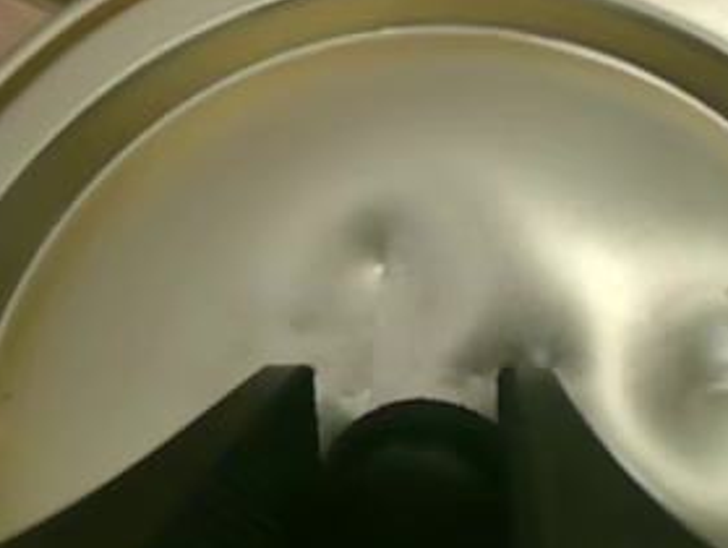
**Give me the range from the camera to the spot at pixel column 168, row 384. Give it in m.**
Looks like 0.152 m.

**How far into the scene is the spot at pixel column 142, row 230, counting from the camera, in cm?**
It's roughly 15.2 cm from the lens.

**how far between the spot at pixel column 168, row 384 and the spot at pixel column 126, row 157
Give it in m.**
About 0.033 m apart.

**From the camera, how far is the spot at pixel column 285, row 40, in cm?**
14.5 cm.

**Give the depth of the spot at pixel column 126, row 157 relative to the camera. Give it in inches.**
Approximately 6.0 in.

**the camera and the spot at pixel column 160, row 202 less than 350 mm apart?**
yep

